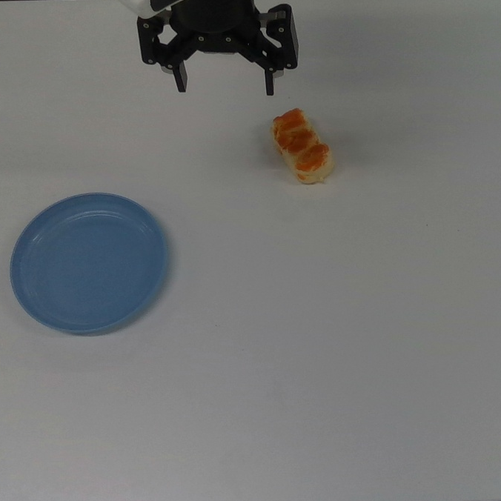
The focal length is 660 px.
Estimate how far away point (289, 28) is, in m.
0.616
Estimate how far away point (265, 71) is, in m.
0.654
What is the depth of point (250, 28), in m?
0.605
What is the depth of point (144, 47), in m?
0.631
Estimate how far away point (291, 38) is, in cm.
63.0
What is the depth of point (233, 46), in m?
0.615
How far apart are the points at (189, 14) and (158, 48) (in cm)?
10.1
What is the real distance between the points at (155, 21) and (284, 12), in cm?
12.0
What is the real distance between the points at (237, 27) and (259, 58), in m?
0.039
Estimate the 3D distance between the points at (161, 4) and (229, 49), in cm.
11.8
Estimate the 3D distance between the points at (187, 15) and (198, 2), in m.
0.022
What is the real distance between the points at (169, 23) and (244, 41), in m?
0.070
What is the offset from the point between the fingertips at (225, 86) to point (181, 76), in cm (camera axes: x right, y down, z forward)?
-4.2, -0.5, -2.0
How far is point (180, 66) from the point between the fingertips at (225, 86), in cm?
5.2
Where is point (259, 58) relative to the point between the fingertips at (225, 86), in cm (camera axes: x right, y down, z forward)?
4.0, -1.2, -6.3
